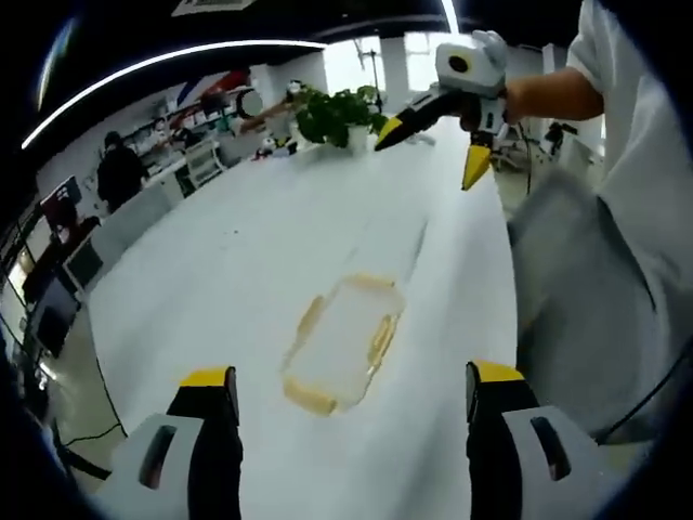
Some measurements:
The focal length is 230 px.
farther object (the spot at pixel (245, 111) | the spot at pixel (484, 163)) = spot at pixel (245, 111)
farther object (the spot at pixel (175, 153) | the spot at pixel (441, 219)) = spot at pixel (175, 153)
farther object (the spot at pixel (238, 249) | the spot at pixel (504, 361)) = spot at pixel (238, 249)
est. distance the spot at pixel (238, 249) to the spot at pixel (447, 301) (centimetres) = 42
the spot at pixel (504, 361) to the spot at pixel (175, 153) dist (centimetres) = 439
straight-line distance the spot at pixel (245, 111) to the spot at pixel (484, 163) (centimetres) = 190
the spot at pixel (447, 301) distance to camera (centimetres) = 30
